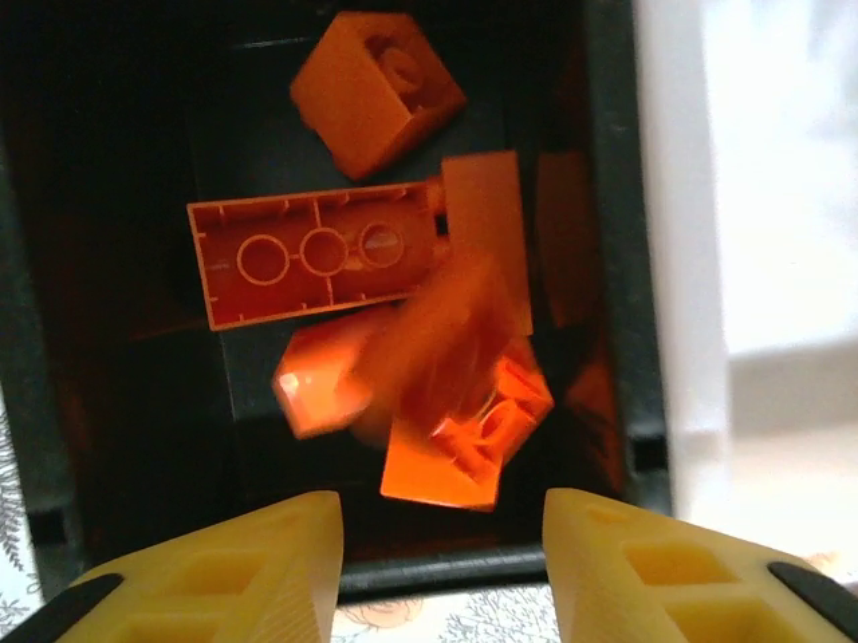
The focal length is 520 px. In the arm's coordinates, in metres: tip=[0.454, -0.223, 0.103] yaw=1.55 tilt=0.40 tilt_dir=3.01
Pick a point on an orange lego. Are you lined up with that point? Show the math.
Orange lego: pixel (373, 90)
Spot straight below the gripper: (434, 439)
Error right in the picture ≈ -0.014 m
Error up in the picture ≈ 0.091 m
Picture right, in the arm's axes = (cos(yaw), sin(yaw)) = (cos(1.55), sin(1.55)) = (0.021, 1.000)
Picture up, in the arm's axes = (-sin(yaw), cos(yaw)) = (-1.000, 0.021)
Move = error right × picture right + error up × picture up = -0.014 × (0.021, 1.000) + 0.091 × (-1.000, 0.021) = (-0.091, -0.012) m
Target = tip + move = (0.454, -0.223) + (-0.091, -0.012) = (0.363, -0.235) m
Length of the move = √((-0.091)² + (-0.012)²) = 0.092 m
Lined up (within 0.02 m)? 0.092 ≥ 0.02, so no
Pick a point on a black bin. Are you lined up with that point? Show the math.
Black bin: pixel (144, 107)
Spot straight below the gripper: (434, 439)
Error right in the picture ≈ -0.076 m
Error up in the picture ≈ 0.089 m
Picture right, in the arm's axes = (cos(yaw), sin(yaw)) = (cos(1.55), sin(1.55)) = (0.021, 1.000)
Picture up, in the arm's axes = (-sin(yaw), cos(yaw)) = (-1.000, 0.021)
Move = error right × picture right + error up × picture up = -0.076 × (0.021, 1.000) + 0.089 × (-1.000, 0.021) = (-0.091, -0.074) m
Target = tip + move = (0.454, -0.223) + (-0.091, -0.074) = (0.363, -0.297) m
Length of the move = √((-0.091)² + (-0.074)²) = 0.117 m
Lined up (within 0.02 m)? 0.117 ≥ 0.02, so no
